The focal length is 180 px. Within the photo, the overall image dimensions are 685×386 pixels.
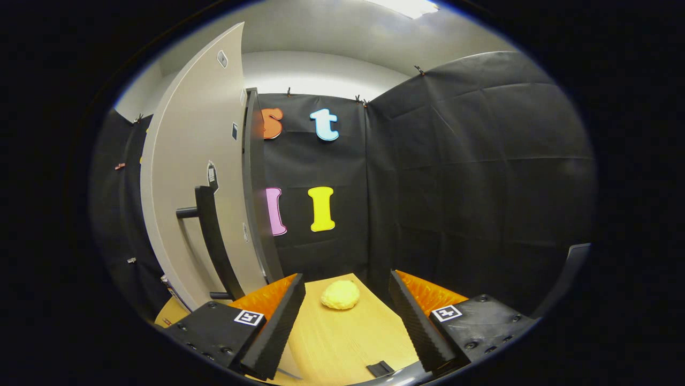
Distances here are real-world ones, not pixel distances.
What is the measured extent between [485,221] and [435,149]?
476 mm

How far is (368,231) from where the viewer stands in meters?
1.328

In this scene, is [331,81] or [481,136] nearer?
[481,136]

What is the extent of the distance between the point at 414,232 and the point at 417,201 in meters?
0.210

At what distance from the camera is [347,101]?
131.8cm

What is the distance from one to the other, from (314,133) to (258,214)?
92.4 cm

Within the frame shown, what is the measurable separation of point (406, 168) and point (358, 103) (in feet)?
2.941

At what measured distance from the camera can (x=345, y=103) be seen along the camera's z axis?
130.6 centimetres

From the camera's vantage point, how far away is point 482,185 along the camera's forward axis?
56.3cm

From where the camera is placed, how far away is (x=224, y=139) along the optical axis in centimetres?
27.2

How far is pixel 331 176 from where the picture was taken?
1227mm

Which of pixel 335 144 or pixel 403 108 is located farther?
pixel 335 144

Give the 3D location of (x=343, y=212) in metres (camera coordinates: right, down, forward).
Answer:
(0.001, 0.124, 1.258)

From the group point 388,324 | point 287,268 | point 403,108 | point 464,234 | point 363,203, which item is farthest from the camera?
point 363,203

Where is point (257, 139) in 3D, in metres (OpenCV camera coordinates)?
(-0.317, -0.238, 0.541)

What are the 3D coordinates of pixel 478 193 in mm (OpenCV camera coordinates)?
(588, -16, 581)

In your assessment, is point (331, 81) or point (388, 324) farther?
point (331, 81)

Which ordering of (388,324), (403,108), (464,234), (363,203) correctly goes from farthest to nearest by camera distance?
(363,203), (403,108), (464,234), (388,324)

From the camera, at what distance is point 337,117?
1265mm

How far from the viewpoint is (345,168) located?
4.172 feet

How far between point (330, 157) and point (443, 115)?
2.724 ft

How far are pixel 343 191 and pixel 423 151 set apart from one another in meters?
0.646

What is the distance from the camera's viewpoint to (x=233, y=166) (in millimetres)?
337
